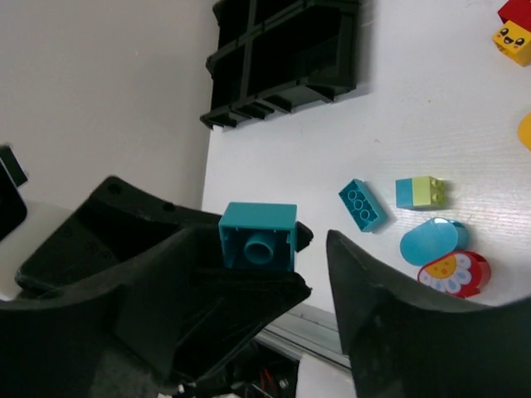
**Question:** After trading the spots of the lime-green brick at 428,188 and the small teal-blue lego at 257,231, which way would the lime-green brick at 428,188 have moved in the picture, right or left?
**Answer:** left

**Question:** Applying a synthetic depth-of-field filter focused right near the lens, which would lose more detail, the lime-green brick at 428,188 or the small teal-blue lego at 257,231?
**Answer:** the lime-green brick

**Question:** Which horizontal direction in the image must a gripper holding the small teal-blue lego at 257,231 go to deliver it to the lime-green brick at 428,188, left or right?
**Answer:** right

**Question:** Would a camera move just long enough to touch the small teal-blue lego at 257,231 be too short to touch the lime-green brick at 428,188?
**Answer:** yes

